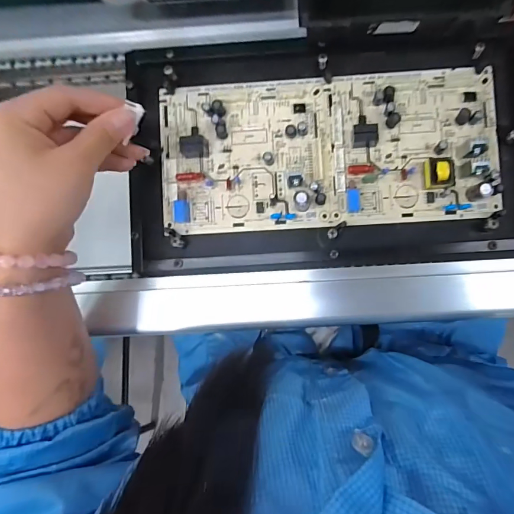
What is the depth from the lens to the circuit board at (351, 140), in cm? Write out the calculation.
Opposite edges: (161, 165), (498, 144)
Actual span across the line of sight ≈ 28.3 cm
Span in pixels = √((498 − 161)² + (165 − 144)²) = 338 px
Focal length ≈ 350 px
Distance from the camera = focal length × actual span ÷ span in pixels = 350 × 28.3 ÷ 338 = 29.3 cm
